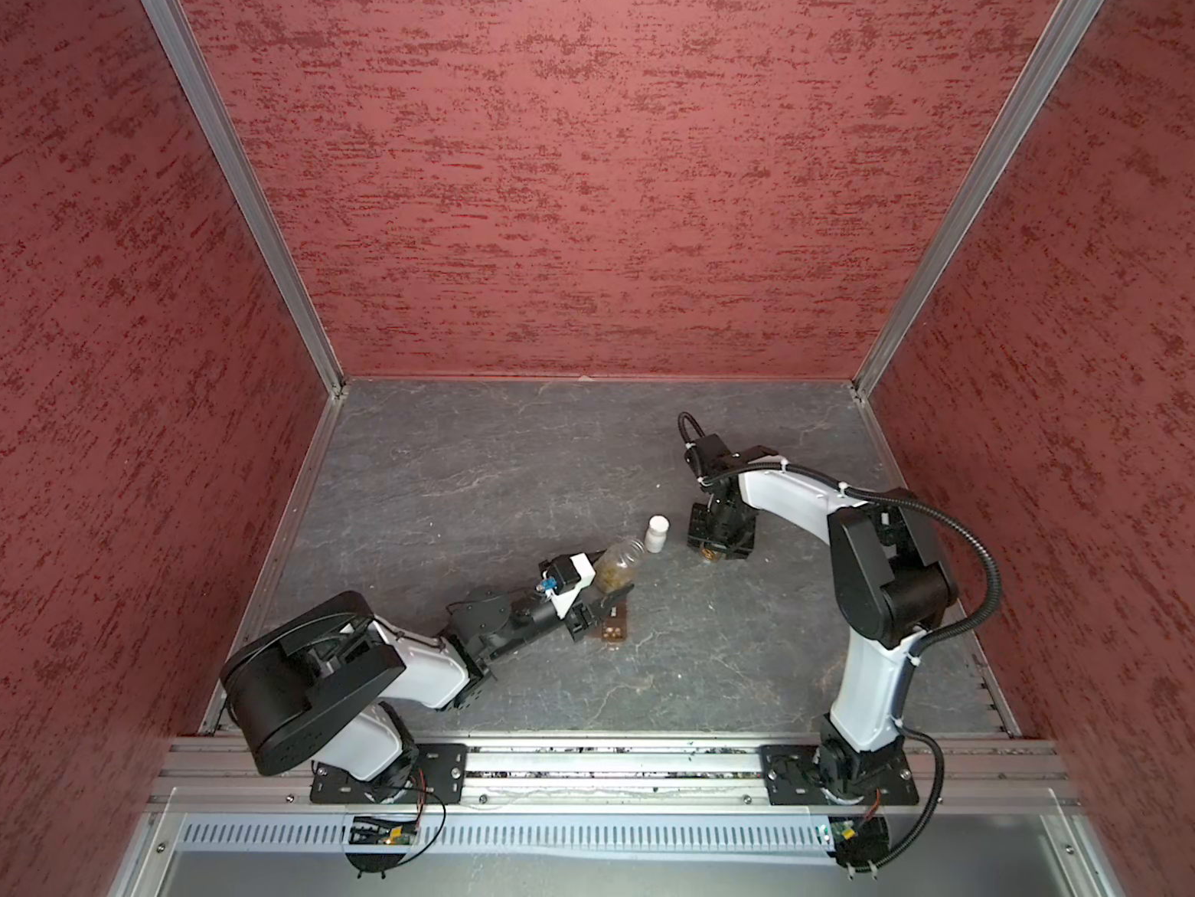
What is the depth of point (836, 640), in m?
0.886
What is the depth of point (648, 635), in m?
0.887
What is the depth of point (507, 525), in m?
1.016
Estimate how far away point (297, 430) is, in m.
1.129
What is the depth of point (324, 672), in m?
0.527
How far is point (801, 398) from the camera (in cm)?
121.2
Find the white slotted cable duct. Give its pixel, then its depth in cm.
(807, 831), 72.3 cm
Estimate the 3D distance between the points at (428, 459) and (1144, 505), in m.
1.072
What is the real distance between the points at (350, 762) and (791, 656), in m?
0.643
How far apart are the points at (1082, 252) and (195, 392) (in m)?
1.253
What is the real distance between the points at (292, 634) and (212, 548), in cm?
53.0
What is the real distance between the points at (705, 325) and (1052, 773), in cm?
88.7
